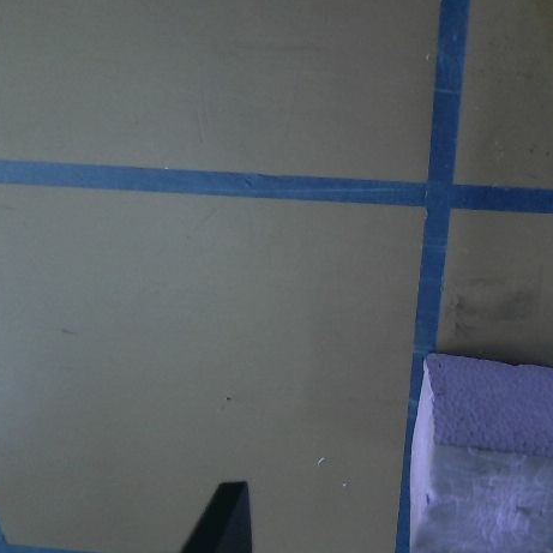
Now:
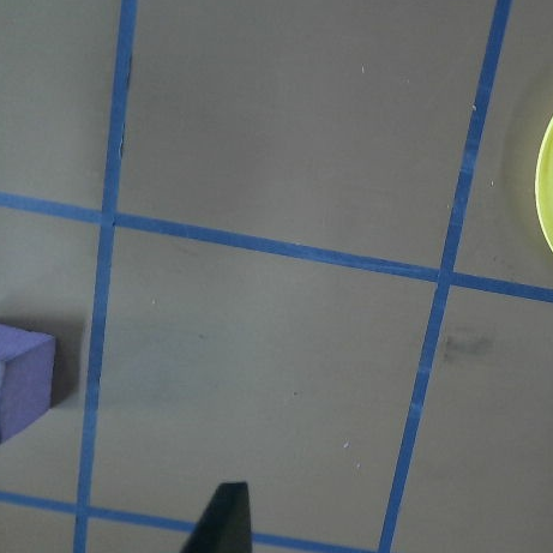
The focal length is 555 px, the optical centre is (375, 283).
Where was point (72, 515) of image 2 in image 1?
out of view
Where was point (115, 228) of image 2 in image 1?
out of view
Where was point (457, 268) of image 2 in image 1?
[461, 176]
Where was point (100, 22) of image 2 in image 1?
out of view
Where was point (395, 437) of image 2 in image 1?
[392, 445]
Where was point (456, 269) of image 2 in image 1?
[459, 178]
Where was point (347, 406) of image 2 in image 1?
[310, 409]
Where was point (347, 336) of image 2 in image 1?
[287, 310]
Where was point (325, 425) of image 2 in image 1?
[284, 436]
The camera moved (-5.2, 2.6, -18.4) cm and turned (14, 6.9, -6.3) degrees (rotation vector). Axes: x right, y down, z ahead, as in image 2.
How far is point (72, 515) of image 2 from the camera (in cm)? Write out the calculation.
Match in image 1: out of view, so can't triangulate
Depth by eye ~ 44.8 cm
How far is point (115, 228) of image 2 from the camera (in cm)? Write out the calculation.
Match in image 1: out of view, so can't triangulate
Depth by eye ~ 39.9 cm
